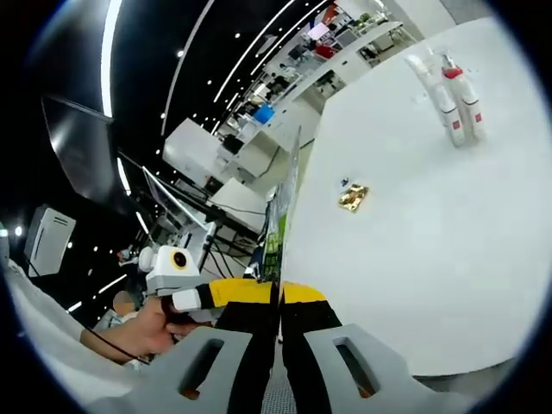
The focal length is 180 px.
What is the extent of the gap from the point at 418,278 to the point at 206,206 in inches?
24.72

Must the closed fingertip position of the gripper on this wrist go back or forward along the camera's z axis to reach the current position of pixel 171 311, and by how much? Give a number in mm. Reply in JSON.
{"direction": "forward", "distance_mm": 29}

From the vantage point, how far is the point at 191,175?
15.003 ft

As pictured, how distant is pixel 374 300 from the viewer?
209 mm

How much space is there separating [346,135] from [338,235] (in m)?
0.360

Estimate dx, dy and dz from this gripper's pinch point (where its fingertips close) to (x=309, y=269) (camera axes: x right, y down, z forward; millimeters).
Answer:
(55, 83, 232)

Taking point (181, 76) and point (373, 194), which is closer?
point (373, 194)

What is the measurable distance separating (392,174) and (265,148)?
3.734m

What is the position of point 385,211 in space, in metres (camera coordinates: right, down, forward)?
(0.193, 0.016, 0.284)

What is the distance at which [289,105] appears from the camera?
2.405 meters

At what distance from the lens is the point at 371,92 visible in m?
0.560

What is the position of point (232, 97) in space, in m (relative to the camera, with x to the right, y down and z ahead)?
(-1.425, -3.363, 4.970)

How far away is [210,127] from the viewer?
4.894 meters

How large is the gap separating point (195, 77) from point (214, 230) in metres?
4.278

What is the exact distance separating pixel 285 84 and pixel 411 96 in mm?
5718

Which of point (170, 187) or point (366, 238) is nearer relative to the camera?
point (366, 238)

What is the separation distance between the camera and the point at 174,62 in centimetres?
204.2

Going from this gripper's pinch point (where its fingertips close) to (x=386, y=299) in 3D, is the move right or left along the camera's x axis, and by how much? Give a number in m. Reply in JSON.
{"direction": "right", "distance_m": 0.141}

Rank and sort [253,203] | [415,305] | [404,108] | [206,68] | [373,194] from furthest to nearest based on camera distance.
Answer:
1. [206,68]
2. [253,203]
3. [404,108]
4. [373,194]
5. [415,305]

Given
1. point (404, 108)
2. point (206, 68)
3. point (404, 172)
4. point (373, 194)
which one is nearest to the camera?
point (404, 172)

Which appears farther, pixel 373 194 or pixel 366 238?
pixel 373 194

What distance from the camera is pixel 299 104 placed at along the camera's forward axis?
2.421m

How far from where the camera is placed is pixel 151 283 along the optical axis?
0.590 ft

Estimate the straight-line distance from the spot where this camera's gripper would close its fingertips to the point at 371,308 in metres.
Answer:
0.176

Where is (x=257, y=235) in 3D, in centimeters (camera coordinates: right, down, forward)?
(-7.9, 13.0, 71.1)

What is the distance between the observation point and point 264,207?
219.1 cm

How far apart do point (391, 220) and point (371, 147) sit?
0.748ft
